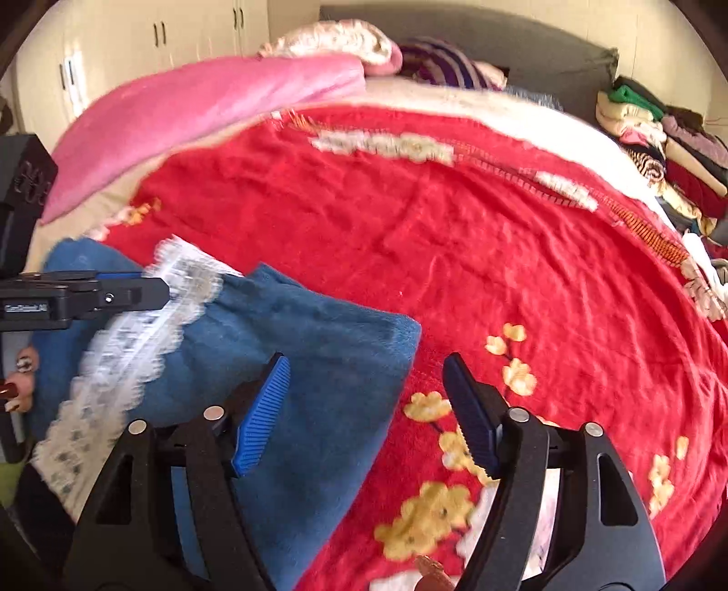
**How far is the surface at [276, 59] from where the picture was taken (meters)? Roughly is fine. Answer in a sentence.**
The photo places the surface at [276, 59] at a depth of 0.73 m.

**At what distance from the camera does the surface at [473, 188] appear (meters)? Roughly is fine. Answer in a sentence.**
In camera coordinates, the surface at [473, 188] has a depth of 0.26 m.

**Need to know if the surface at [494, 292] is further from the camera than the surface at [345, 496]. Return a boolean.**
True

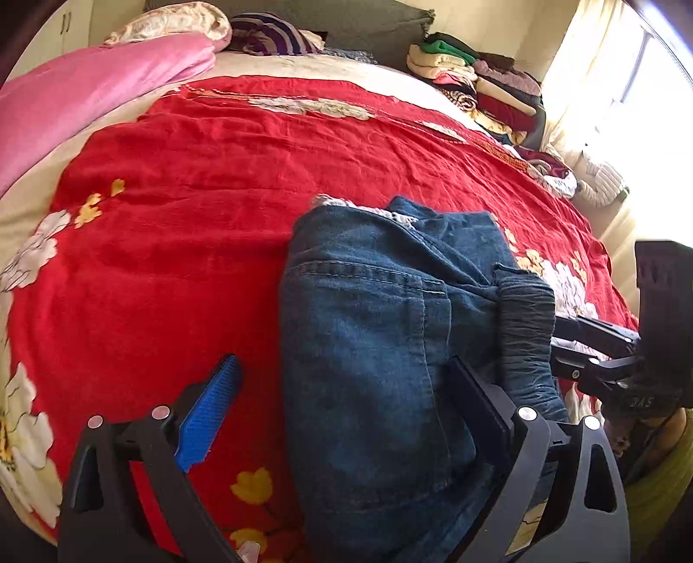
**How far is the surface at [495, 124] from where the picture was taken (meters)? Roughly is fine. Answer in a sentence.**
The photo places the surface at [495, 124] at a depth of 1.31 m.

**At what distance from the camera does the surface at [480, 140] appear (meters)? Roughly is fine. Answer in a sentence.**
In camera coordinates, the surface at [480, 140] has a depth of 0.50 m.

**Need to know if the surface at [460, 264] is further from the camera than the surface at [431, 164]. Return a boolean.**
False

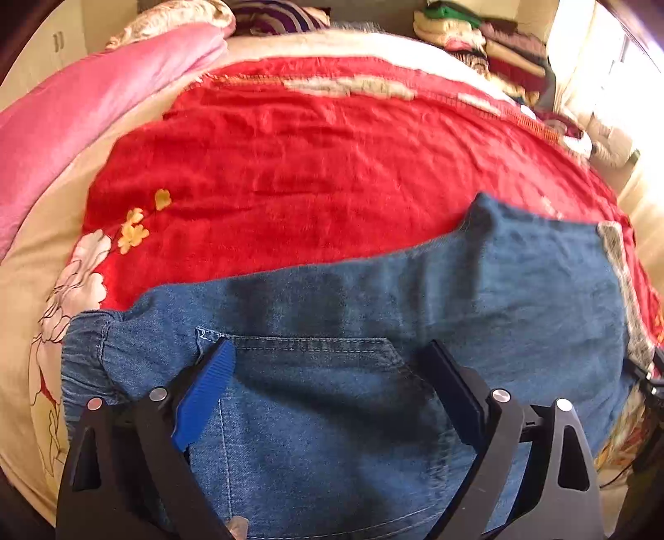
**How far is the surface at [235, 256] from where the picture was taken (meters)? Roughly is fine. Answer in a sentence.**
The photo places the surface at [235, 256] at a depth of 0.14 m.

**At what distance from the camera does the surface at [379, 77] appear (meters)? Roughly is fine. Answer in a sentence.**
In camera coordinates, the surface at [379, 77] has a depth of 0.35 m.

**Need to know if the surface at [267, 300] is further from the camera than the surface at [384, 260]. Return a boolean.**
False

